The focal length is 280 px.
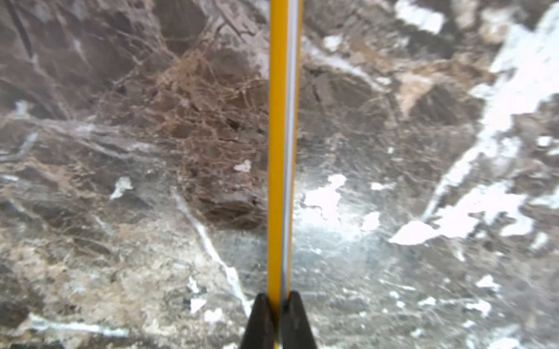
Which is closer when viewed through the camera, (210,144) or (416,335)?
(210,144)

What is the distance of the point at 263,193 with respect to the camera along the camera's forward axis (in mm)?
113

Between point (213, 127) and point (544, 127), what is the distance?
5.23 inches

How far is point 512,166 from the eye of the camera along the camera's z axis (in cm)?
11.9

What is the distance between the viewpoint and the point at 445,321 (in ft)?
0.502

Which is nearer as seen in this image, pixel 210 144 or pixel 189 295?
pixel 210 144

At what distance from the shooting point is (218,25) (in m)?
0.087

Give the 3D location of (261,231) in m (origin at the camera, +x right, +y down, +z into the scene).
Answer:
(-0.008, 0.022, 0.121)

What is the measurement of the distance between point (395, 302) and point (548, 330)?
0.319 feet

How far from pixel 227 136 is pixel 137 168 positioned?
0.117ft

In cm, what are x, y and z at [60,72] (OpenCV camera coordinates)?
(-7.2, -3.2, 8.9)

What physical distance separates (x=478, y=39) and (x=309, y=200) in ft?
0.273

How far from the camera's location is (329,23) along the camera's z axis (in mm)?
90

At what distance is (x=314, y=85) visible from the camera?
0.098 meters

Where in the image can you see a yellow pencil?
[282,95]

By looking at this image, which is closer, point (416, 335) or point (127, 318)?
point (127, 318)

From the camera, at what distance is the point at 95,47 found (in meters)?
0.087

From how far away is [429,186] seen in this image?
11.9cm
